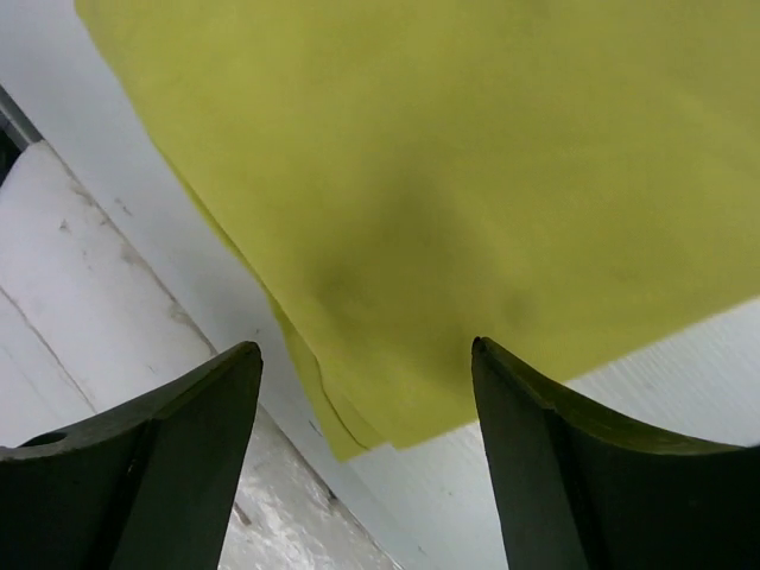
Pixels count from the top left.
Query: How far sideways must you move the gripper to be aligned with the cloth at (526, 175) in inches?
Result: 2 inches to the right
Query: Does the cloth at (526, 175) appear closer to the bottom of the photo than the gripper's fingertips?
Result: No
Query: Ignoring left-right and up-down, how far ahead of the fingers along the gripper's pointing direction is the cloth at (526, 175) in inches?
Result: Approx. 2 inches
